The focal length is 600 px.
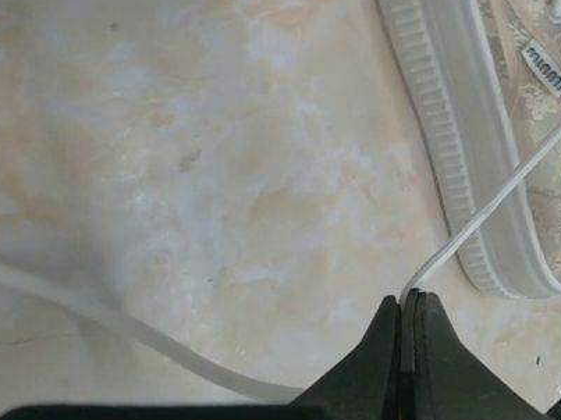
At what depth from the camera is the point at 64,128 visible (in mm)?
186

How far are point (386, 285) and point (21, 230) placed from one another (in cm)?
14.3

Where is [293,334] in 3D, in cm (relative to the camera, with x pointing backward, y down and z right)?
(-23.2, 4.7, 0.6)

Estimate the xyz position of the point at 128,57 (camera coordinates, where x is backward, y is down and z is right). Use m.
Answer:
(-0.196, -0.046, -0.044)

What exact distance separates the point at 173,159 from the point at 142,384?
0.072 metres

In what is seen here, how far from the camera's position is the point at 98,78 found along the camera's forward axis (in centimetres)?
19.1

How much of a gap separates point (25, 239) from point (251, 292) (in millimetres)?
74

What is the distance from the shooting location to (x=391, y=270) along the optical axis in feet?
0.860

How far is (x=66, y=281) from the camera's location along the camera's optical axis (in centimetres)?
18.7

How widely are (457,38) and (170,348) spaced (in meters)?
0.158

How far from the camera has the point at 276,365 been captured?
0.229m

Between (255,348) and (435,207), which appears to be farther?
(435,207)

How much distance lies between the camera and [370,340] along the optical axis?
0.110m

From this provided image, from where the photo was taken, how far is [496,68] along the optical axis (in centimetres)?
23.3

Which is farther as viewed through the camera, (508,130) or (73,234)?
(508,130)

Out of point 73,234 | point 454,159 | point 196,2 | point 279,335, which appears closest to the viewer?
point 73,234

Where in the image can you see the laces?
(492, 202)

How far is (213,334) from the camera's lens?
214mm
